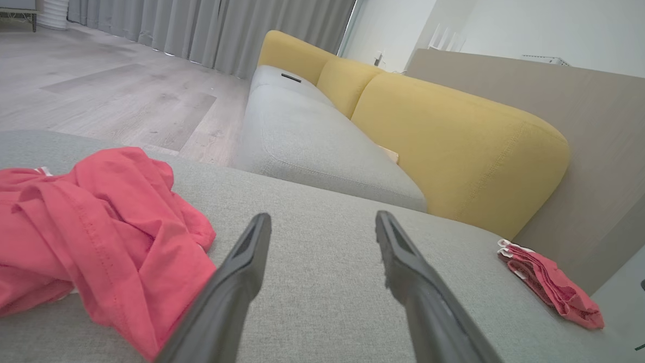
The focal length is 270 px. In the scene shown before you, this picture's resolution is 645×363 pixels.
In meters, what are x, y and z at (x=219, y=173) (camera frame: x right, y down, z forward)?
(-0.160, -0.013, 0.413)

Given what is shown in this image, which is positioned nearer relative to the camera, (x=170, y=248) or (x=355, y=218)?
(x=170, y=248)

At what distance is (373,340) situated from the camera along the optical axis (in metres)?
0.231

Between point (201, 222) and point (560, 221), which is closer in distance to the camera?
point (201, 222)

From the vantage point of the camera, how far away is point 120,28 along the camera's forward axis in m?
2.997

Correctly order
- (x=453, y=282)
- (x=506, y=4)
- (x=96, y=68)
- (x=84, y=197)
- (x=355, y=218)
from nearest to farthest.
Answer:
1. (x=84, y=197)
2. (x=453, y=282)
3. (x=355, y=218)
4. (x=506, y=4)
5. (x=96, y=68)

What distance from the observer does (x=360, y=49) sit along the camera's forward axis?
283.4cm

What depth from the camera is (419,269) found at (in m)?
0.073

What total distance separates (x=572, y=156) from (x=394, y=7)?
2030 mm

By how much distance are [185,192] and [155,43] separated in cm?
371.7

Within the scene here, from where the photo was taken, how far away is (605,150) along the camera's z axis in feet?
2.420

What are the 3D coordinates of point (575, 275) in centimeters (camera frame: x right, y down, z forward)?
(74.6, 27.6, 74.0)

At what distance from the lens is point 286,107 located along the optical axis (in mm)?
1064

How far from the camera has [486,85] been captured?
121.0cm

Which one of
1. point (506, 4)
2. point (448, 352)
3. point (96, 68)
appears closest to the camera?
point (448, 352)

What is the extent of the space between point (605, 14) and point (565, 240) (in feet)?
3.267

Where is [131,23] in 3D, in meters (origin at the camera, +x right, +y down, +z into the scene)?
(-2.169, -1.795, 3.008)

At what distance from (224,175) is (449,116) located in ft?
2.670

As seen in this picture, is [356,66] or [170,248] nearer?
[170,248]

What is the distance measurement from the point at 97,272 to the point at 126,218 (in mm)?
43

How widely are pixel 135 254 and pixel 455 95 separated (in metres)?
1.103

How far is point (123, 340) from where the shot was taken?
0.535ft

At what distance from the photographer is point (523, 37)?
4.545ft
